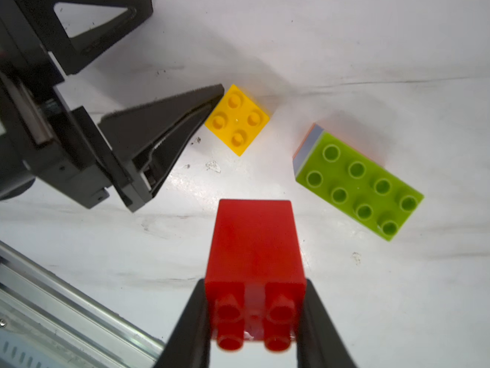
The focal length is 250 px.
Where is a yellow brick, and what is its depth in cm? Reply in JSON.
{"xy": [237, 119], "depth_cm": 15.8}
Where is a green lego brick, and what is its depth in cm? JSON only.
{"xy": [354, 184], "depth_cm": 13.9}
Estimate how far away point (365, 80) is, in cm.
18.2
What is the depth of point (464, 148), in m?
0.18
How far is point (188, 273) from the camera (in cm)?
23.2
